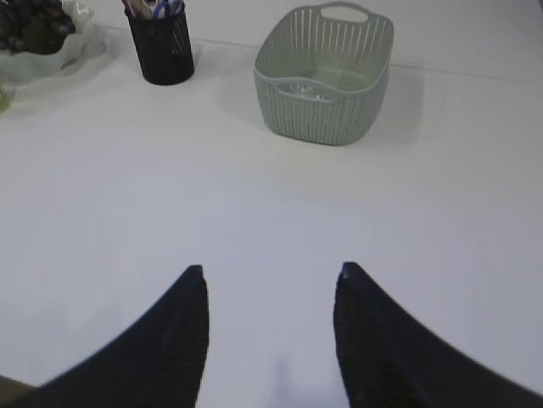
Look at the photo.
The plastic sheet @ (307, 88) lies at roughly 18.0 in from the camera.
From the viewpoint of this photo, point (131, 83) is 24.5 in away.
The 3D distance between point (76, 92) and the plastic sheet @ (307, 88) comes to 14.1 in.
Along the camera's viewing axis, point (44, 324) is 14.2 in out.
